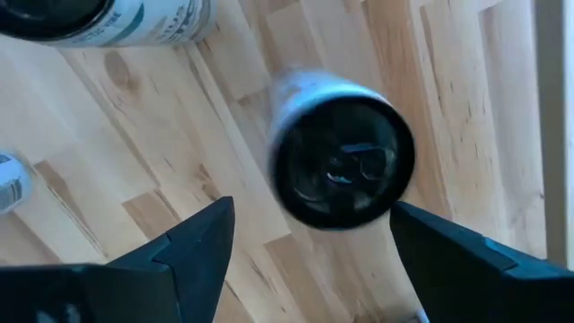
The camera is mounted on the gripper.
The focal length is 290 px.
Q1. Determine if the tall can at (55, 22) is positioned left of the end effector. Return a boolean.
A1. True

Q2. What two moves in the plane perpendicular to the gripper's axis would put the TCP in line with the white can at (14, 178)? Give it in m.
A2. Left 0.24 m and down 0.04 m

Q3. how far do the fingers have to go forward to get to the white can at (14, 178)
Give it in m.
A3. Approximately 0.12 m

